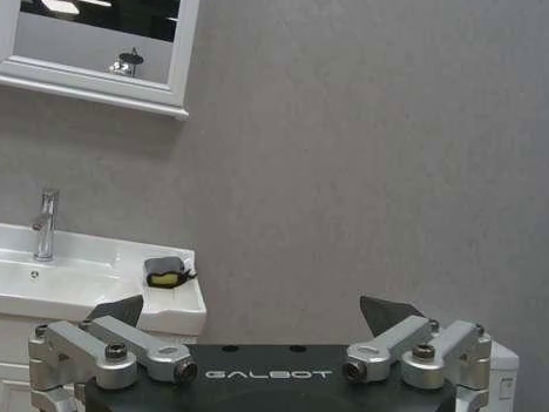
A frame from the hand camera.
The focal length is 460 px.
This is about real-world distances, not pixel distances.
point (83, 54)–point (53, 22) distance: 10 cm.
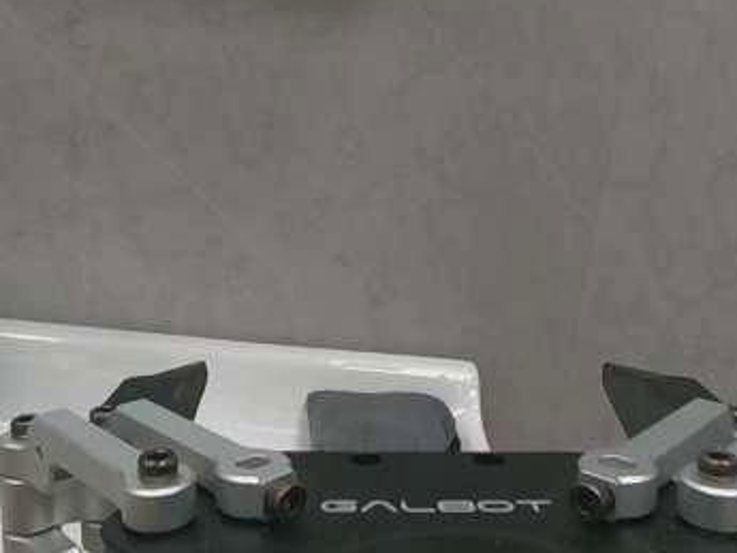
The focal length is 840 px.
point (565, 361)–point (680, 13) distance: 28 cm.
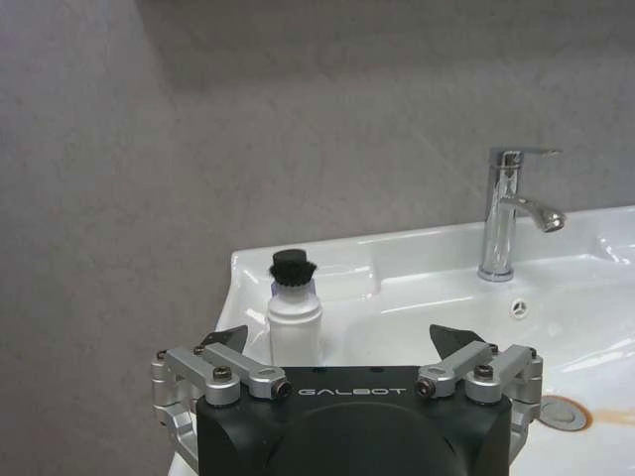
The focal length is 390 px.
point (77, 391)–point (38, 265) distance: 22 cm.
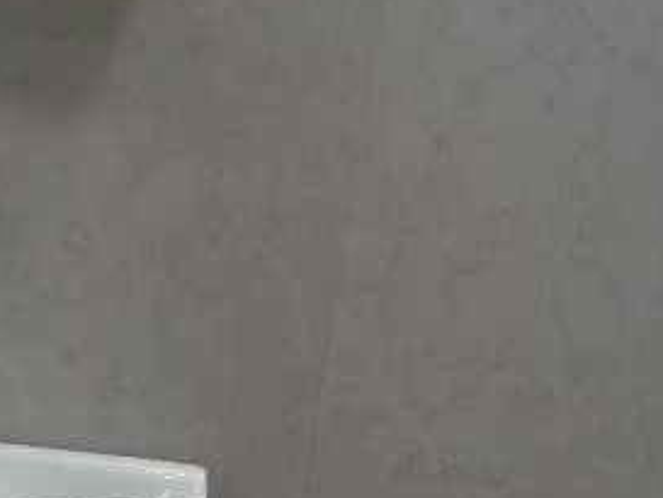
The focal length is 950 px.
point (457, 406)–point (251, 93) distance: 28 cm.
